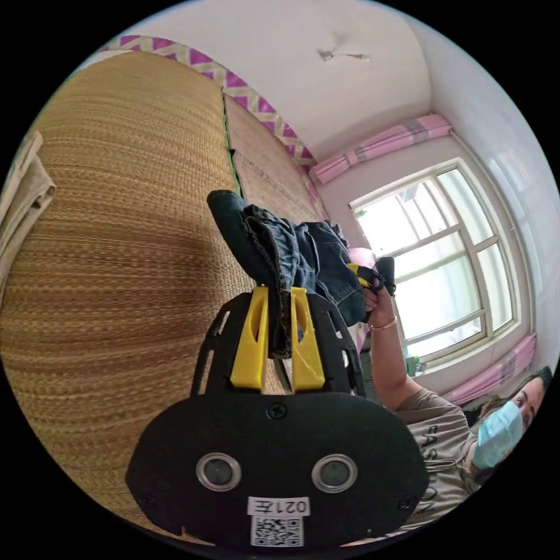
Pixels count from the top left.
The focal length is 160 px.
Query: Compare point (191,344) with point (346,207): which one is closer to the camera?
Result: point (191,344)
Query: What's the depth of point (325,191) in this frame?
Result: around 6.9 feet
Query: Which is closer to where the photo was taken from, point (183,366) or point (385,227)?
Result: point (183,366)
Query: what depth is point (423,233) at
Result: around 5.3 feet
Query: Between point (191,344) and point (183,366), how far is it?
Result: around 0.1 feet
